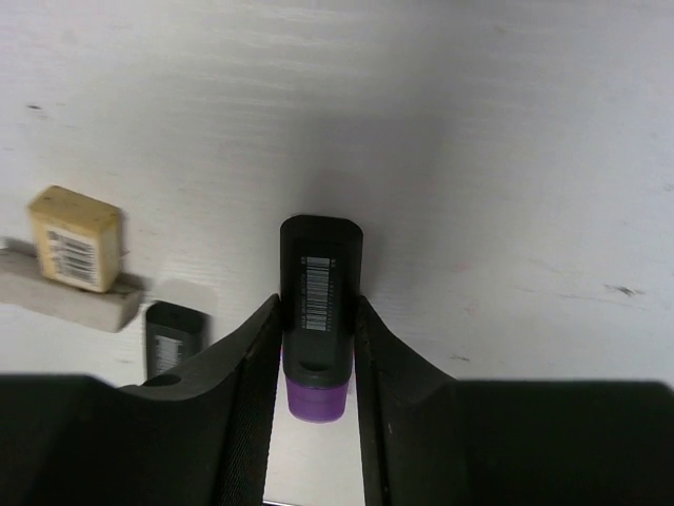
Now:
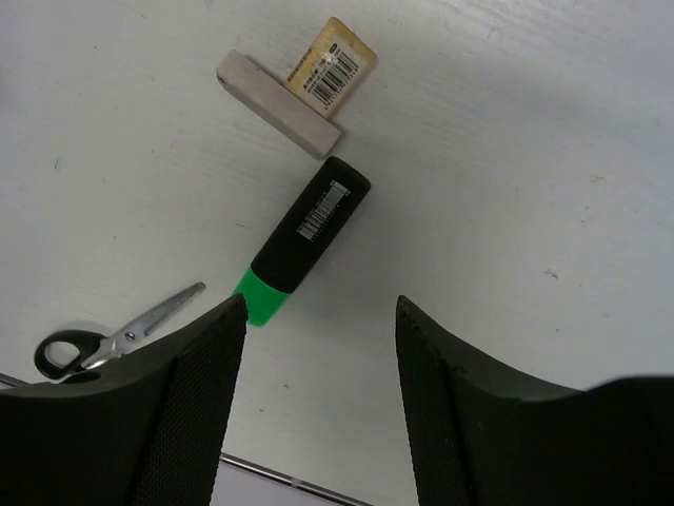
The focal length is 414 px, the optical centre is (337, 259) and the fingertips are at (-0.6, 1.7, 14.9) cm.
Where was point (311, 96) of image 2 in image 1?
[71, 279]
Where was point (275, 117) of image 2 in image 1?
[48, 312]
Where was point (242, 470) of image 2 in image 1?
out of view
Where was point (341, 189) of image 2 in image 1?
[170, 341]
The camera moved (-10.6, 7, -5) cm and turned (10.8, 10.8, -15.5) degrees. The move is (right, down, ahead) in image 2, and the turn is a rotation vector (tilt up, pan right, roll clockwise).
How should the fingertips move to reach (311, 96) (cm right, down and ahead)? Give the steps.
In image 1: (71, 279)
Lens distortion: small
With the camera's turn undone = (71, 279) rotated by (-10.8, -10.8, 15.5) degrees = (-66, 270)
Disparity in x = -66 - 311 = -377 px
Pixels from centre = -66 - 337 = -403 px
Depth = (focal length × move right - pixels from centre × move ahead) / disparity = (414 × (-10.6) - (-403) × (-5)) / (-377) = (-4388.4 - 2015) / (-377) = -6403.4 / (-377) = 17.0 cm
Right of the camera = (x - centre x) × depth / focal length = (311 - 337) × 17.0 / 414 = -1.1 cm
Down from the camera = (y - centre y) × depth / focal length = (96 - 259) × 17.0 / 414 = -6.7 cm
Offset = (right, down, depth) - fingertips = (-1.1, -6.7, 17.0) - (-0.6, 1.7, 14.9) = (-0.5, -8.4, 2.1) cm
Would closing now pinch that exact spot? no
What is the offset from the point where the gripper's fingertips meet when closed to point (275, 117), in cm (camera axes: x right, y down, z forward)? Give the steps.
In image 1: (48, 312)
Lens distortion: small
With the camera's turn undone = (48, 312) rotated by (-10.8, -10.8, 15.5) degrees = (-114, 301)
Disparity in x = -114 - 275 = -389 px
Pixels from centre = -114 - 337 = -451 px
Depth = (focal length × move right - pixels from centre × move ahead) / disparity = (414 × (-10.6) - (-451) × (-5)) / (-389) = (-4388.4 - 2255) / (-389) = -6643.4 / (-389) = 17.1 cm
Right of the camera = (x - centre x) × depth / focal length = (275 - 337) × 17.1 / 414 = -2.6 cm
Down from the camera = (y - centre y) × depth / focal length = (117 - 259) × 17.1 / 414 = -5.9 cm
Offset = (right, down, depth) - fingertips = (-2.6, -5.9, 17.1) - (-0.6, 1.7, 14.9) = (-2.0, -7.6, 2.2) cm
Would closing now pinch that exact spot? no
